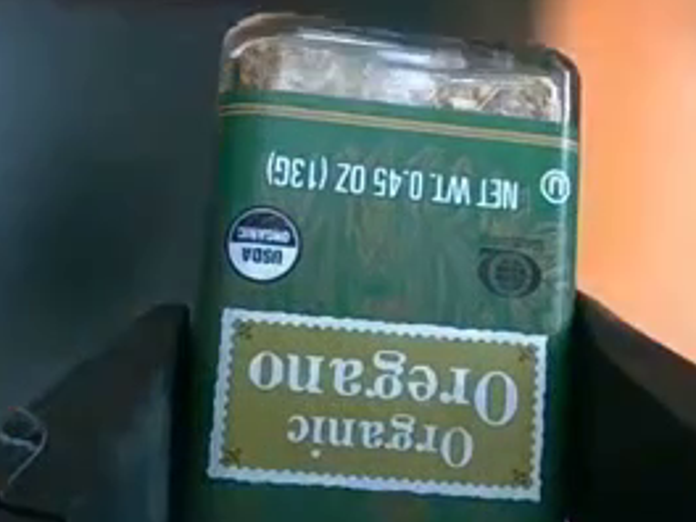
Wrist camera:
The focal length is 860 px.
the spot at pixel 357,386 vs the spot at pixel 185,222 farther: the spot at pixel 185,222
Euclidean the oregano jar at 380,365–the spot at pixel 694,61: 11 inches
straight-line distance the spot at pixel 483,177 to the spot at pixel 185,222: 7 inches
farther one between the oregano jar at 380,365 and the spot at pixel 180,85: the spot at pixel 180,85
